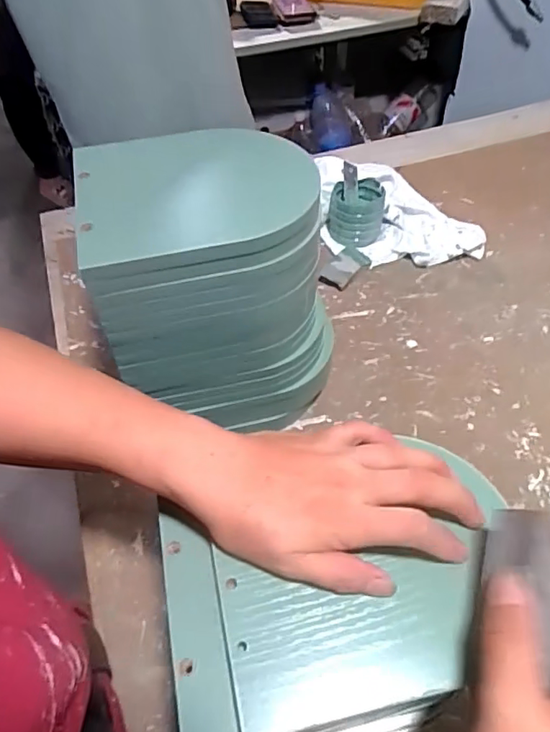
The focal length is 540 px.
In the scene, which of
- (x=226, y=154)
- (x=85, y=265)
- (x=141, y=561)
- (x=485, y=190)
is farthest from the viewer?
(x=485, y=190)

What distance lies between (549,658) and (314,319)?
0.965 feet

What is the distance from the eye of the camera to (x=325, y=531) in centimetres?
28.3

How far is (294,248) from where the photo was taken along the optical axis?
37.1cm

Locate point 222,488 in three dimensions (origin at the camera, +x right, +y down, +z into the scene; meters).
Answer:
(-0.028, 0.065, 0.288)

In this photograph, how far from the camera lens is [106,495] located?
49.3cm

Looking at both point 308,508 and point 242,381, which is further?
point 242,381

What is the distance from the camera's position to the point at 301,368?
0.483 meters

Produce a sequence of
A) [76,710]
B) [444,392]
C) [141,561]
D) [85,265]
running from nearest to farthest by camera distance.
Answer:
[76,710], [85,265], [141,561], [444,392]

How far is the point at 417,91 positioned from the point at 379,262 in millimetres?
1293

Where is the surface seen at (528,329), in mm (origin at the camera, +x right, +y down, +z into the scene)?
(284, -41, 607)

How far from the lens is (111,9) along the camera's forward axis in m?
0.755

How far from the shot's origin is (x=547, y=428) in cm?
52.8

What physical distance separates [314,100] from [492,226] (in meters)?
1.081

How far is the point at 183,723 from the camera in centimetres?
26.7

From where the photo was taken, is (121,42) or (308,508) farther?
(121,42)

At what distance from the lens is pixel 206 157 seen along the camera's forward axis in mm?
416

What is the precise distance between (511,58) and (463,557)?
1.448m

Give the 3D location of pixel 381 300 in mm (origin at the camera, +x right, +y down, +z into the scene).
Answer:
(127, -78, 644)

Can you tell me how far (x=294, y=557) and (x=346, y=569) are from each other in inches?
1.10

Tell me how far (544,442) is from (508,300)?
0.193m

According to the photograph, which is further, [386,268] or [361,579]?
[386,268]

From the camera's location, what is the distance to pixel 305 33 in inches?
50.48
